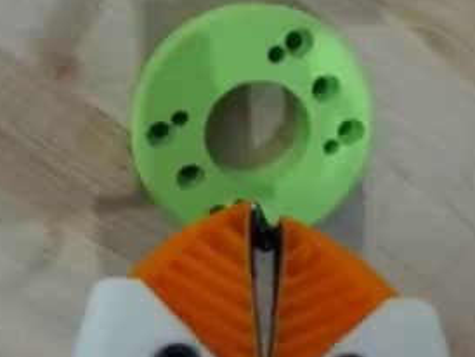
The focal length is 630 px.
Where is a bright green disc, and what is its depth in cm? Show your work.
Pixel: (250, 44)
Edges: (134, 113), (370, 113)
Apparent span = 370 - 134 = 236 px
True span ≈ 8.4 cm
Distance = focal length · true span / apparent span = 630 · 8.4 / 236 = 22.4 cm
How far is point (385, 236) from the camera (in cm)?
27.2
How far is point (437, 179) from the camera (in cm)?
26.6
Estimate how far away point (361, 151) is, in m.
0.233
